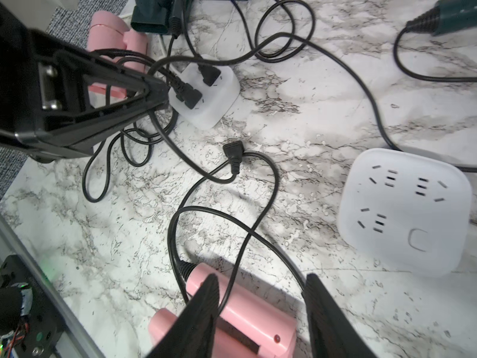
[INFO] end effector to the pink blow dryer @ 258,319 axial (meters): 0.051
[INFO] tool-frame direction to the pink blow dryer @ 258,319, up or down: down
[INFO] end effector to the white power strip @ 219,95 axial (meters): 0.248
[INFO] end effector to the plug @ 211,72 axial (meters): 0.269
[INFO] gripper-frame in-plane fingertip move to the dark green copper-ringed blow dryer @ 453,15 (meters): right 0.212, then up 0.135
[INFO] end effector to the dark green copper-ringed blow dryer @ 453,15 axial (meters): 0.213
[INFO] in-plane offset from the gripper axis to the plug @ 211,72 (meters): left 0.080, then up 0.080
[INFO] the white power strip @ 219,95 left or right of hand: left
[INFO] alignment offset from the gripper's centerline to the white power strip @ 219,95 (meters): left 0.066, then up 0.053
